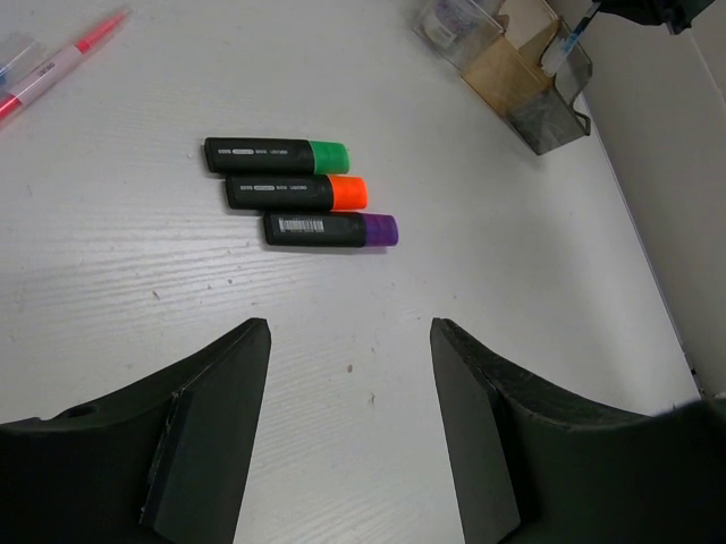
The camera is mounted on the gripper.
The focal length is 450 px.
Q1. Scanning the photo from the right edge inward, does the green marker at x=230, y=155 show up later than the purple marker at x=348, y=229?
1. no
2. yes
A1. 2

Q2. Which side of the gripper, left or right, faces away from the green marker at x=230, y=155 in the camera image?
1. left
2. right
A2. 2

